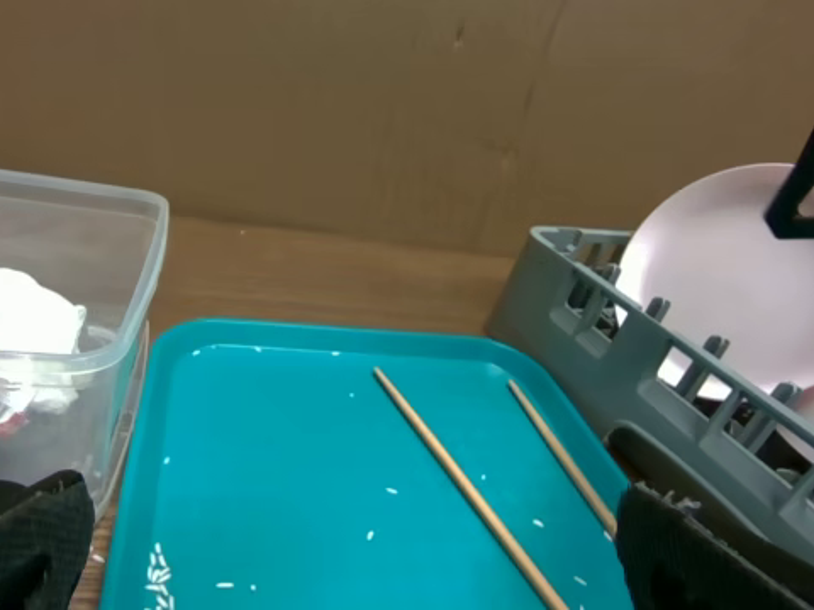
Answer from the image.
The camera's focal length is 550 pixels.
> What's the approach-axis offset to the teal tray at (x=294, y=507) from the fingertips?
145 mm.
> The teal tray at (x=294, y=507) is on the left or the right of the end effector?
Confirmed: left.
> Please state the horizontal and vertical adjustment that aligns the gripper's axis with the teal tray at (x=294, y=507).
Move 34 mm left and 153 mm down.
